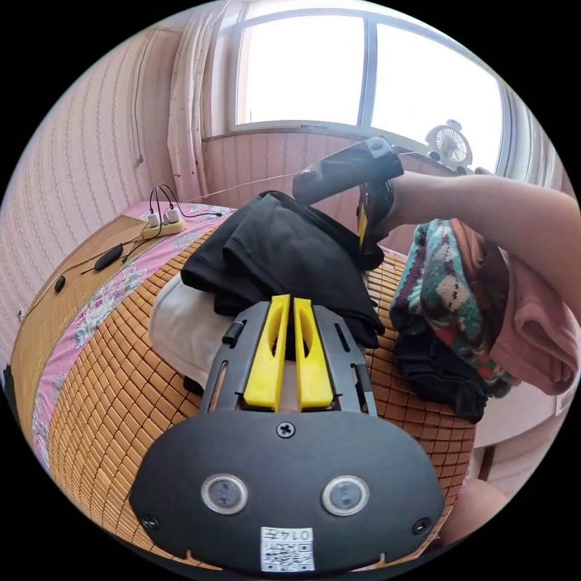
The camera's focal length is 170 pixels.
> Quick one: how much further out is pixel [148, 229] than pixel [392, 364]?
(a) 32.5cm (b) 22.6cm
b
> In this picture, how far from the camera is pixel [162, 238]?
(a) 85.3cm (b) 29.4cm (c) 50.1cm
c
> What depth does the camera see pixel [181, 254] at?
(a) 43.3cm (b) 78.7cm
a
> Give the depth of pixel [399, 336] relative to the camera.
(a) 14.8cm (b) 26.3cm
b
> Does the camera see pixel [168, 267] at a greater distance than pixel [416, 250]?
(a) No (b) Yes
b
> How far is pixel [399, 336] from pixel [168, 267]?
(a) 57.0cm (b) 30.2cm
a
